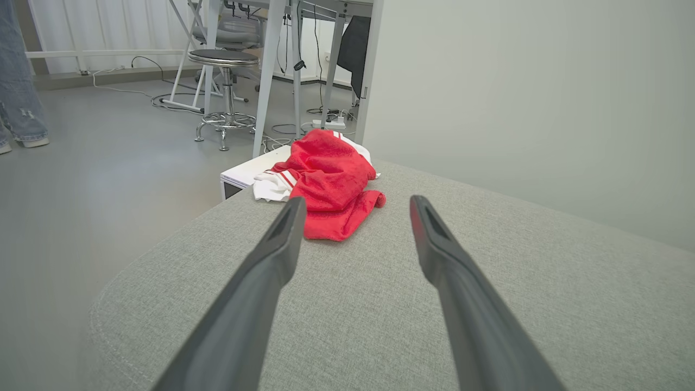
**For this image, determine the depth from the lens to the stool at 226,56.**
about 124.2 centimeters

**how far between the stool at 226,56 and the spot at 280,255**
about 143.7 centimeters

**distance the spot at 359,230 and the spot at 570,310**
about 24.1 centimeters

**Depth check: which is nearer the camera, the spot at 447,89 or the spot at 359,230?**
the spot at 359,230

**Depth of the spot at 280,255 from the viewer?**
about 7.8 centimeters

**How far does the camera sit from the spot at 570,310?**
about 26.3 centimeters

